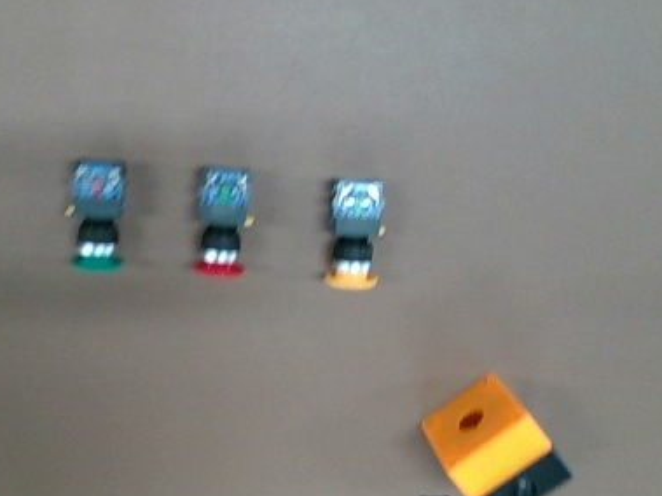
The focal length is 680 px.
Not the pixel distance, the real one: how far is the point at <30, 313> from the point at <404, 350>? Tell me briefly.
It comes to 0.295 m.
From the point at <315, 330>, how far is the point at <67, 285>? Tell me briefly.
Somewhere around 0.195 m.
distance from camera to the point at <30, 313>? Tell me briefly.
Depth: 0.499 m.
